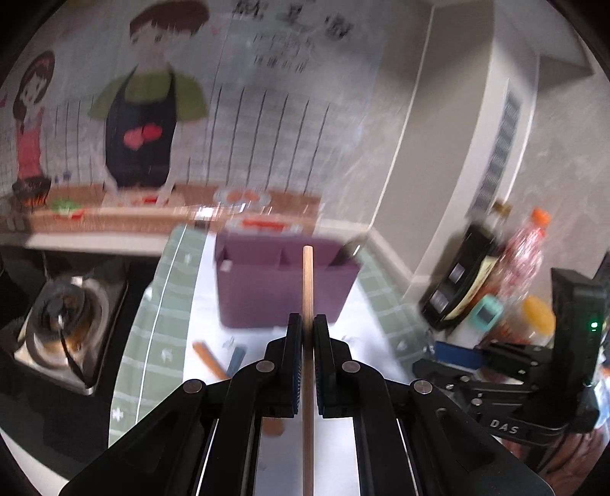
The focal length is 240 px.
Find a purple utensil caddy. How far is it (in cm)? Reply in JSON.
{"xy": [282, 294], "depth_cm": 28.7}
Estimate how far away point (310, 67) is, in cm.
32.7
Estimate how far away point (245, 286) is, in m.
0.266
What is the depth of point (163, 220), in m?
0.423
